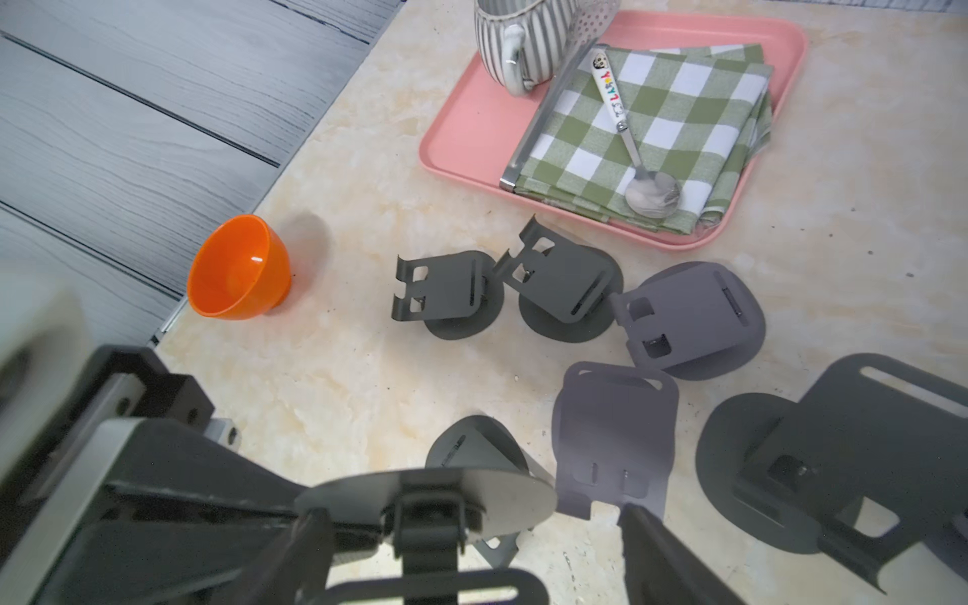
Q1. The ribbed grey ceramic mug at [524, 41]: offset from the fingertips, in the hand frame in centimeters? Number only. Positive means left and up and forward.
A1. (-3.9, 16.1, 31.0)

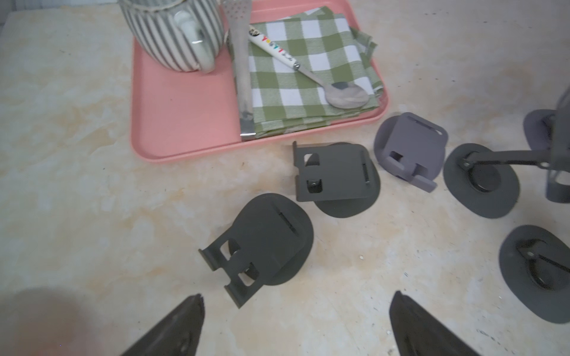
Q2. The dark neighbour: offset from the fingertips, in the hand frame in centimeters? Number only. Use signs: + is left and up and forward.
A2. (-4.6, 0.7, 12.5)

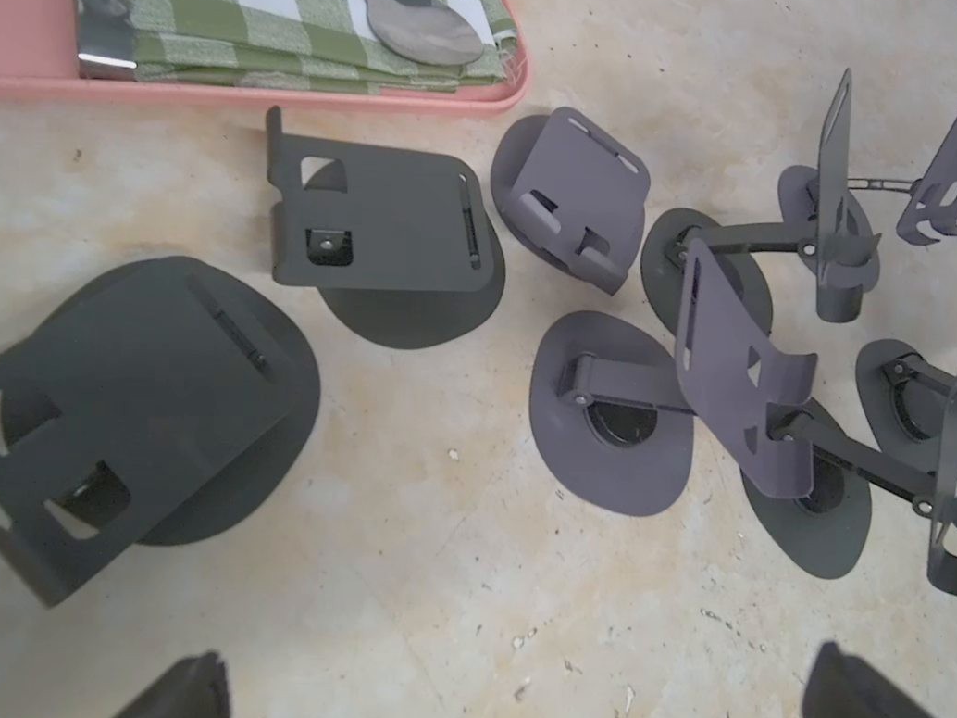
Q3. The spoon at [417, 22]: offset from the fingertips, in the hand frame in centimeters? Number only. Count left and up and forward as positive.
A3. (3.6, 7.5, 23.6)

